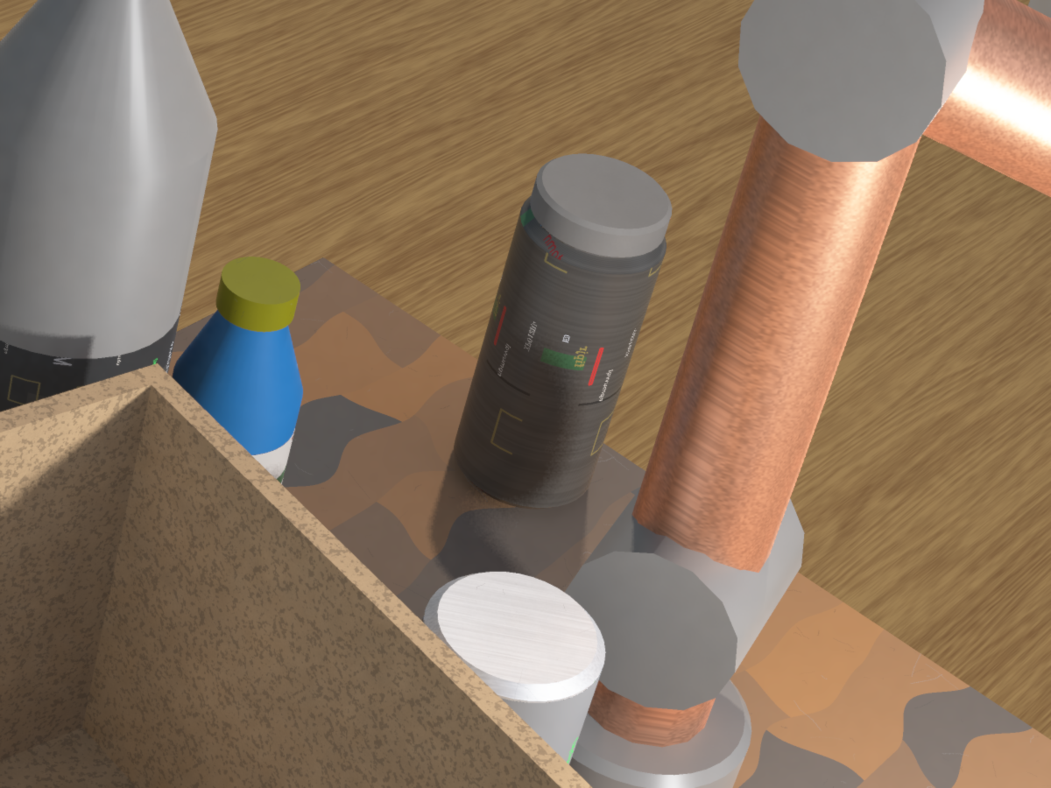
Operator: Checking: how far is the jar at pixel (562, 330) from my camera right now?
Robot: The jar at pixel (562, 330) is at a depth of 1.178 m.
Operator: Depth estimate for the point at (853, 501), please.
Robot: The point at (853, 501) appears at a camera distance of 2.691 m.
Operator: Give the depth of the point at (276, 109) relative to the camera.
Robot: In this image, the depth of the point at (276, 109) is roughly 3.001 m.
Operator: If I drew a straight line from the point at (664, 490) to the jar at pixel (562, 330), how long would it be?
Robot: Going straight from the point at (664, 490) to the jar at pixel (562, 330) covers 0.166 m.
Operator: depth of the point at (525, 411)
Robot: The estimated depth of the point at (525, 411) from the camera is 1.205 m.
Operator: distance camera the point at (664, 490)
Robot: The distance between the lens and the point at (664, 490) is 1.027 m.
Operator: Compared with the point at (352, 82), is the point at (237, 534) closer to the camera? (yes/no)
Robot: yes
